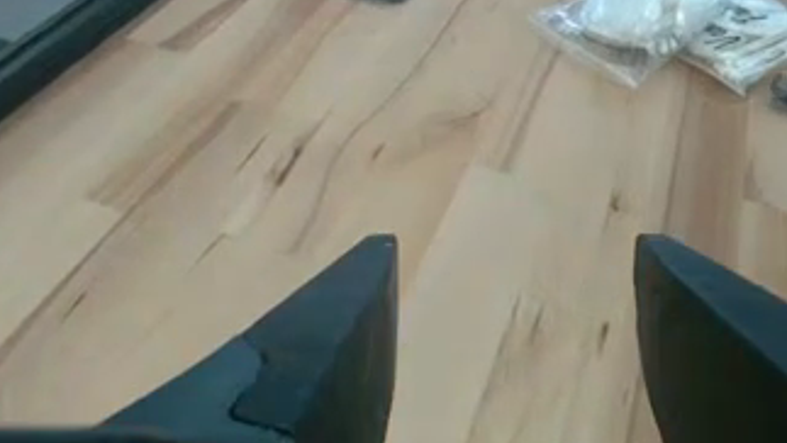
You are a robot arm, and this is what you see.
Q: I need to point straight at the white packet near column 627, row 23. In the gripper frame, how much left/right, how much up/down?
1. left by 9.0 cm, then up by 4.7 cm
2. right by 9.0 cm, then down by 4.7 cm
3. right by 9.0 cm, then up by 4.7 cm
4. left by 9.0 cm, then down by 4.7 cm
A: 2. right by 9.0 cm, then down by 4.7 cm
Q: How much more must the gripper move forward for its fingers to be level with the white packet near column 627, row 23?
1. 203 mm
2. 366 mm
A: 2. 366 mm
